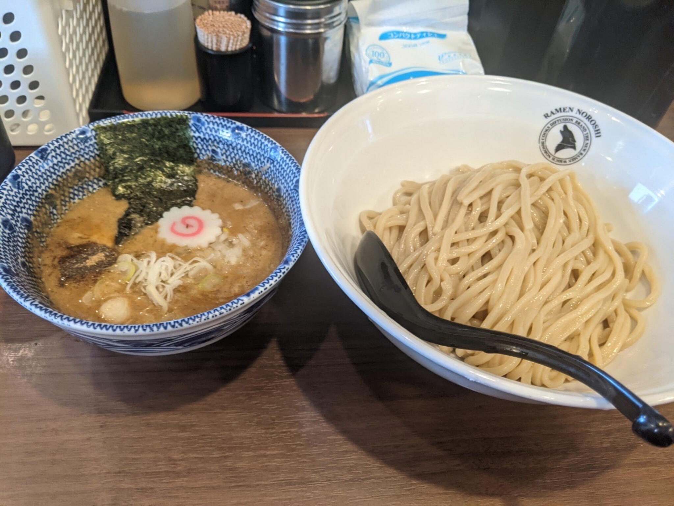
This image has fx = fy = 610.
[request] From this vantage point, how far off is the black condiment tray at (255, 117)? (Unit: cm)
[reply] around 47.0cm
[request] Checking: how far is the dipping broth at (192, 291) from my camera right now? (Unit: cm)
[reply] around 33.0cm
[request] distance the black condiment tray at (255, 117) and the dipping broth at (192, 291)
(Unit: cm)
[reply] around 18.8cm
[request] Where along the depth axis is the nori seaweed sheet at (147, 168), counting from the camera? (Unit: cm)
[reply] around 38.1cm
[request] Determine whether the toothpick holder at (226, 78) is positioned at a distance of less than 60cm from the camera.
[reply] yes
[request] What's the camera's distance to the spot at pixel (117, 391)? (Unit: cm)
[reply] around 31.1cm
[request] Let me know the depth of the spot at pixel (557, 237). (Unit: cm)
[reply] around 36.2cm
